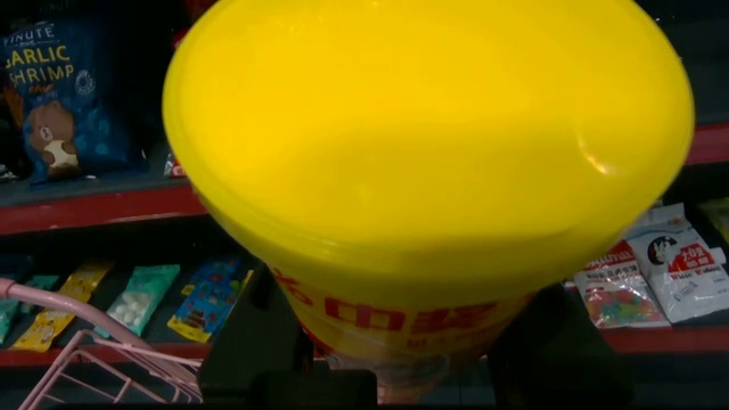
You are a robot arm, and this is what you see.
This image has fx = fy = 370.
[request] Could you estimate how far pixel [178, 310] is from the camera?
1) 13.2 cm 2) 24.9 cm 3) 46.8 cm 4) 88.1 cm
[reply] 4) 88.1 cm
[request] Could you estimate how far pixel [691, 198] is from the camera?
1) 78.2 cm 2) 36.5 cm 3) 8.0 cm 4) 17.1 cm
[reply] 1) 78.2 cm
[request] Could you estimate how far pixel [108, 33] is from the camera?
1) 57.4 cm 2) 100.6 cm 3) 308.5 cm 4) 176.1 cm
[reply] 1) 57.4 cm
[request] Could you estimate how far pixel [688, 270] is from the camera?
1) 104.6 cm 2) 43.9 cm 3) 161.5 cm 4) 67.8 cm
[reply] 4) 67.8 cm
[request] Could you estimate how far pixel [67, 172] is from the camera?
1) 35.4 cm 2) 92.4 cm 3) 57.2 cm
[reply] 3) 57.2 cm
